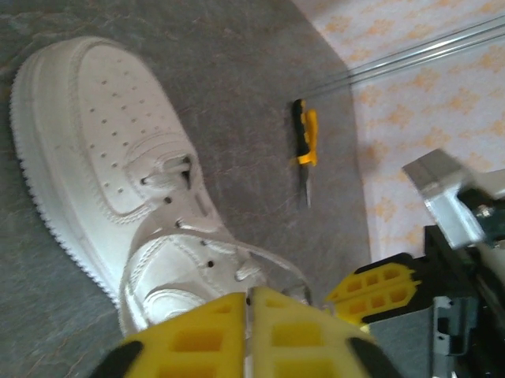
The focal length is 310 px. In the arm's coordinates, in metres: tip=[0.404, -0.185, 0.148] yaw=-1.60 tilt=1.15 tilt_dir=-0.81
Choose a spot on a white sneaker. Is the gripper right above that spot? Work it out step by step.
White sneaker: at (107, 153)
Spot straight below the gripper: (44, 290)
Gap right in the image ≈ -0.001 m
Gap up in the image ≈ 0.068 m
Image right, in the arm's axes = (cos(yaw), sin(yaw)) = (cos(-1.60), sin(-1.60)) = (-0.029, -1.000)
Image up, in the arm's axes = (-sin(yaw), cos(yaw)) = (1.000, -0.029)
Move = gap right · image right + gap up · image up = -0.001 · (-0.029, -1.000) + 0.068 · (1.000, -0.029) = (0.068, -0.001) m
Goal = tip + move = (0.404, -0.185) + (0.068, -0.001) = (0.472, -0.186) m
Distance to move = √(0.068² + (-0.001)²) = 0.068 m
Lined up (within 0.02 m)? 0.068 ≥ 0.02, so no
